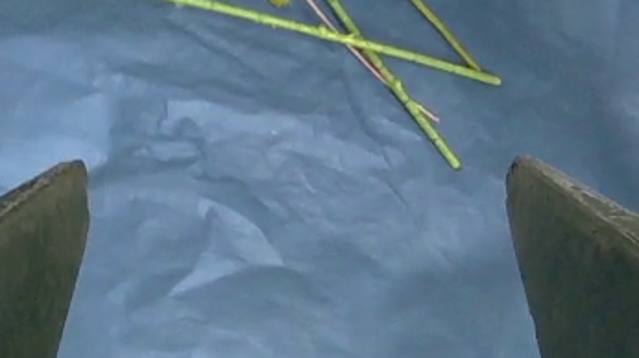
Looking down the gripper's axis, the fingertips are behind the blue paper at pixel (301, 353) by 4.7 cm.
